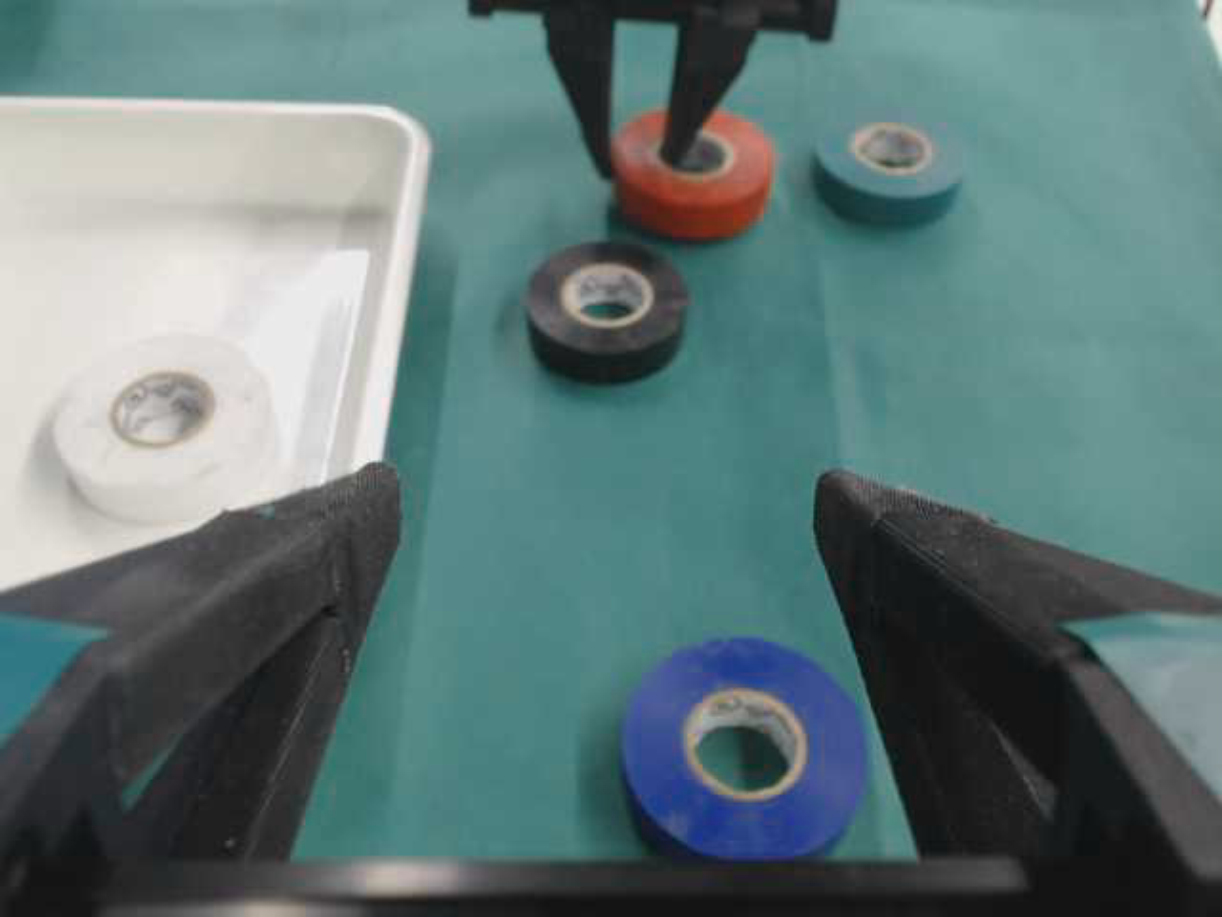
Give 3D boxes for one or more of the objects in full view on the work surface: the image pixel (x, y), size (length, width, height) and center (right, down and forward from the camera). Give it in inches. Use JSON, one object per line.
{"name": "black tape roll", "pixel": [598, 312], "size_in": [2.5, 2.5, 0.7], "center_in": [-0.1, -2.3, 19.7]}

